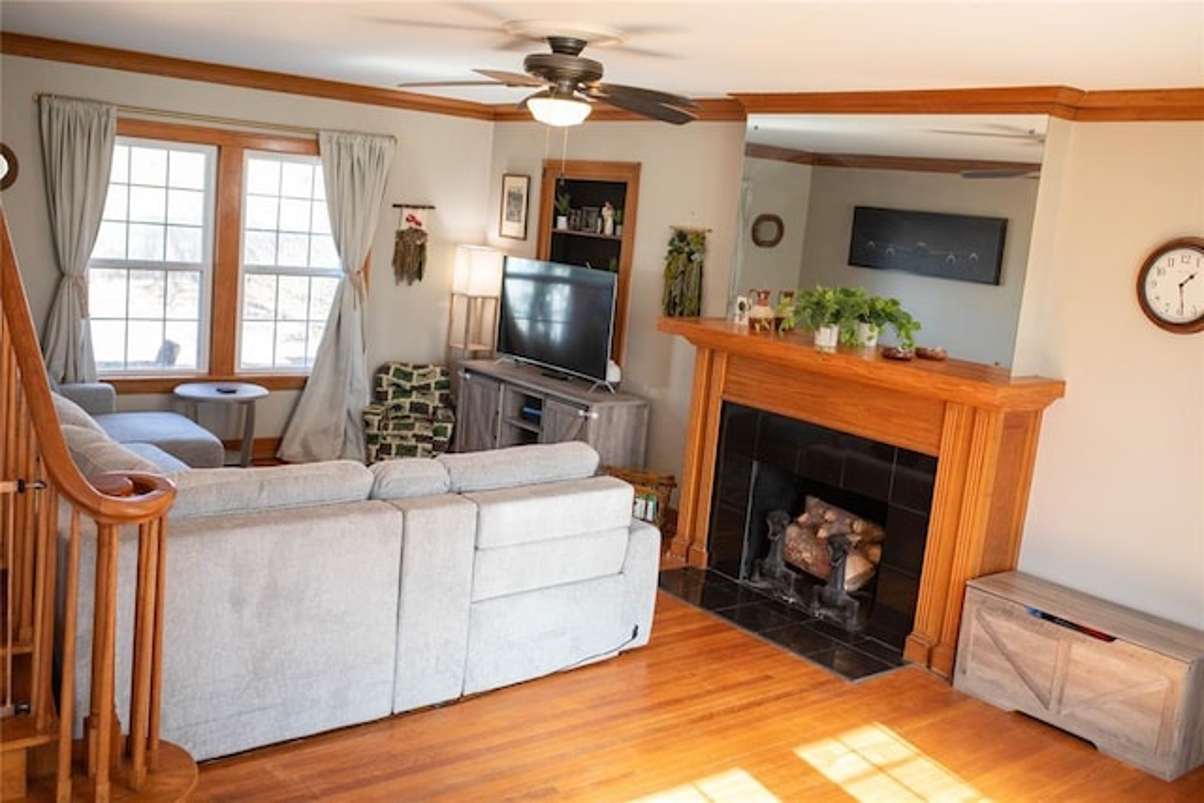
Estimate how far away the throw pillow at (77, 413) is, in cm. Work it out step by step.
Edges: (51, 392), (106, 437)
True size ≈ 28.4 cm
Size in pixels = √((106 − 51)² + (437 − 392)²) = 71 px
Focal length ≈ 1160 px
Distance = focal length × true size / size in pixels = 1160 × 28.4 / 71 = 464.0 cm
